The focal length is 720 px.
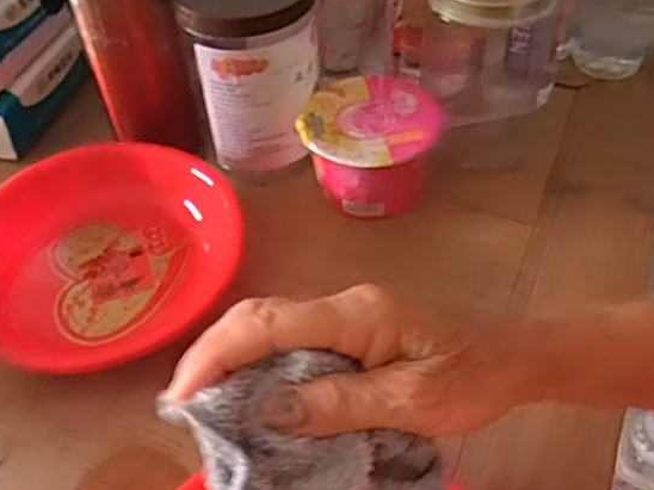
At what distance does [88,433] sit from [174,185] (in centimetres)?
18.8

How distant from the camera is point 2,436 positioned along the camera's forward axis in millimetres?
434

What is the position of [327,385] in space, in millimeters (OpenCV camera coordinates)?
(0, 51, 265)

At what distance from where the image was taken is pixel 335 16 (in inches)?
22.10

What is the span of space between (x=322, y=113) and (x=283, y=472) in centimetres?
31.0

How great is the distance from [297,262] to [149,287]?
0.107 metres

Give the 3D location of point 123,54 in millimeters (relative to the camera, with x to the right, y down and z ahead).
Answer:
(-146, -137, 515)

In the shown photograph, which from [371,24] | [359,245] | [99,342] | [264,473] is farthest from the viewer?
[371,24]

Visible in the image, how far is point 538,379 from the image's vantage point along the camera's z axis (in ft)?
0.926

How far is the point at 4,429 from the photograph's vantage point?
437mm

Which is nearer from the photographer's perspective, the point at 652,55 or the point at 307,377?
the point at 307,377

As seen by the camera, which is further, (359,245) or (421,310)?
(359,245)

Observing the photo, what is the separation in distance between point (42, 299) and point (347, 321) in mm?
290

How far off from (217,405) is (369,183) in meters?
0.275

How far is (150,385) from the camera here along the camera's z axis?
0.447m

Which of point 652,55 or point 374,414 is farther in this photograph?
point 652,55

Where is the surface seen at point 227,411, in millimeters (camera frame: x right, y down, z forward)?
(-35, 59, 258)

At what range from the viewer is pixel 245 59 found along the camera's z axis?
1.572ft

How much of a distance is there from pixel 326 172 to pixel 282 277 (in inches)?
3.25

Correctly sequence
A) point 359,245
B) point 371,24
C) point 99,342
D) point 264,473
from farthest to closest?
1. point 371,24
2. point 359,245
3. point 99,342
4. point 264,473

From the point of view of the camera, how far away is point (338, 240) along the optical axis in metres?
0.527

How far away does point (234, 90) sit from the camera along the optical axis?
1.635ft

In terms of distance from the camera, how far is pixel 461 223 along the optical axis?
53.4cm
